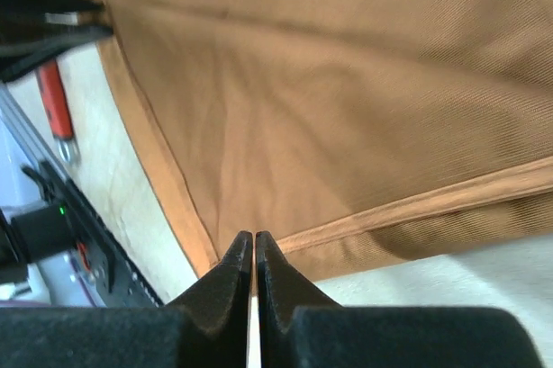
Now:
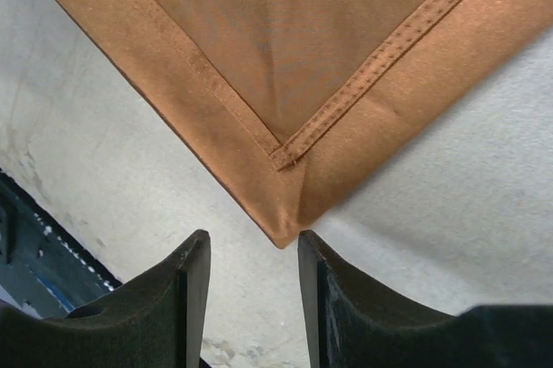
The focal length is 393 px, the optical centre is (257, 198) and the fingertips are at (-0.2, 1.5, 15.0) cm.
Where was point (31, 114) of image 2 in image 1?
[122, 194]
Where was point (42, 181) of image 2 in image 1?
[130, 240]
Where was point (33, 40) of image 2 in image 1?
[121, 146]
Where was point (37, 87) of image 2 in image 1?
[125, 177]
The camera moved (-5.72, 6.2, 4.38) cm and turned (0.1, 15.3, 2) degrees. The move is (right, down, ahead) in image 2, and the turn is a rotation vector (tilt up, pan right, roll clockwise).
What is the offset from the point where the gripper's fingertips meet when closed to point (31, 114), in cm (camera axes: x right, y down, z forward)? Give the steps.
In image 1: (122, 194)
Lens distortion: small
With the camera's turn undone = (122, 194) rotated by (-0.1, -15.3, -2) degrees = (-11, 202)
Shift in y = 202 - 114 = 88 px
Pixels from centre = 202 - 198 = 4 px
Depth = (focal length * move down - pixels from centre * move ahead) / shift = (393 * 6.2 - 4 * 4.38) / 88 = (2436.6 - 17.52) / 88 = 2419.08 / 88 = 27.5 cm
Right of the camera: about -16.0 cm
Down from the camera: about -5.9 cm
From the fingertips = (right, down, depth) - fingertips = (-16.0, -5.9, 27.5) - (-0.2, 1.5, 15.0) = (-15.8, -7.4, 12.5) cm
Would closing now pinch that exact spot? no
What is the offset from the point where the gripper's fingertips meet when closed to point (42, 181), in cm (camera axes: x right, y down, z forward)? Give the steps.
In image 1: (130, 240)
Lens distortion: small
With the camera's turn undone = (130, 240) rotated by (-0.1, -15.3, -2) degrees = (2, 254)
Shift in y = 254 - 181 = 73 px
Pixels from centre = 254 - 198 = 56 px
Depth = (focal length * move down - pixels from centre * move ahead) / shift = (393 * 6.2 - 56 * 4.38) / 73 = (2436.6 - 245.28) / 73 = 2191.32 / 73 = 30.0 cm
Right of the camera: about -16.6 cm
Down from the camera: about -1.3 cm
From the fingertips = (right, down, depth) - fingertips = (-16.6, -1.3, 30.0) - (-0.2, 1.5, 15.0) = (-16.4, -2.8, 15.0) cm
Would closing now pinch that exact spot? no
